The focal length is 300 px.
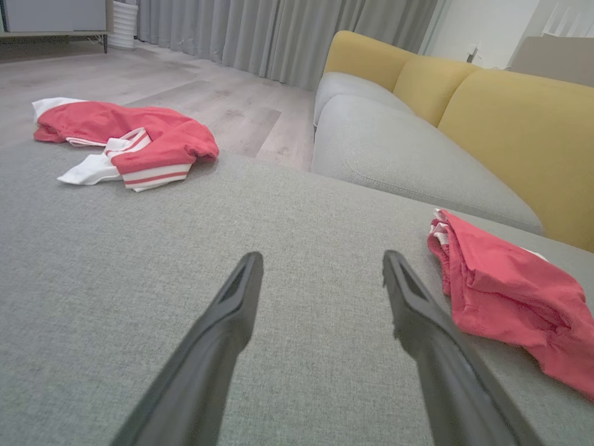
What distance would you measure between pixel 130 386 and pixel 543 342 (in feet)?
0.935

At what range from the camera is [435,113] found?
1645 mm

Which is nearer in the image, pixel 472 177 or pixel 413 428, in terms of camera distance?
pixel 413 428

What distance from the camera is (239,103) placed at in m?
2.275

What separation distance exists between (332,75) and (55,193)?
2374mm

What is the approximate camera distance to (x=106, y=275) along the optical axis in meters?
0.219

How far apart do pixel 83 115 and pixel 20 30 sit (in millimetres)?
2054

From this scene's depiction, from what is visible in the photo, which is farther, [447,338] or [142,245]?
[142,245]

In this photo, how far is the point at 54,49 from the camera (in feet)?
7.374

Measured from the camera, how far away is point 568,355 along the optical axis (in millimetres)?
211

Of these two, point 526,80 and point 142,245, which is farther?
point 526,80

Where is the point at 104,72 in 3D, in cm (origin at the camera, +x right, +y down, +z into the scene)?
(-123.8, -96.8, 204.2)

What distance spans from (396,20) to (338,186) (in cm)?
362.8

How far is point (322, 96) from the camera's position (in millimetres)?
1901

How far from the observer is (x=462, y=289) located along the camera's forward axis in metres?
0.245

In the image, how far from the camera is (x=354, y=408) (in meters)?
0.179

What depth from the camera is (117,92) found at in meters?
1.768

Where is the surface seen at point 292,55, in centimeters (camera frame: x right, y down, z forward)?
(-3.7, -187.7, 345.9)

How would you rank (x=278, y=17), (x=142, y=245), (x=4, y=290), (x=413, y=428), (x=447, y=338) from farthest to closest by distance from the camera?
(x=278, y=17), (x=142, y=245), (x=4, y=290), (x=413, y=428), (x=447, y=338)

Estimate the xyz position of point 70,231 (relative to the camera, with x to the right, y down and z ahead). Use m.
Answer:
(-0.178, 0.007, 0.248)

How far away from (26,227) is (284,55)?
372.3 centimetres

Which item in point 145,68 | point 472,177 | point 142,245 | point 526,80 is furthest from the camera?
point 145,68

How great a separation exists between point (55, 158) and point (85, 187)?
0.083 meters
